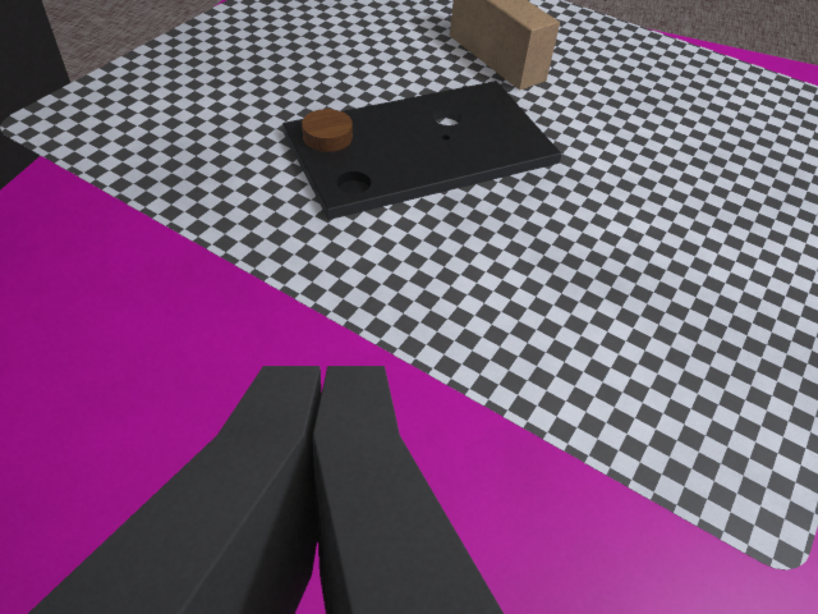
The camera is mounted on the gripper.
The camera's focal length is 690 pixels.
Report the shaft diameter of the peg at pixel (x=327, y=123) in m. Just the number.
0.03
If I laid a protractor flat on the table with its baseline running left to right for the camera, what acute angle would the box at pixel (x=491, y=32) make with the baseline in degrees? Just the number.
56
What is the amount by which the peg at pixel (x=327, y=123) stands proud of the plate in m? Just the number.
0.01
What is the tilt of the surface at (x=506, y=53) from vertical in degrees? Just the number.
0
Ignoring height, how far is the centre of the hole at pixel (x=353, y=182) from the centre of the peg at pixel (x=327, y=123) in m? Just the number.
0.05
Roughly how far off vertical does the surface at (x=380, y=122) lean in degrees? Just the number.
90
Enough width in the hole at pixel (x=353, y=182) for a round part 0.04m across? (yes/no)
No.
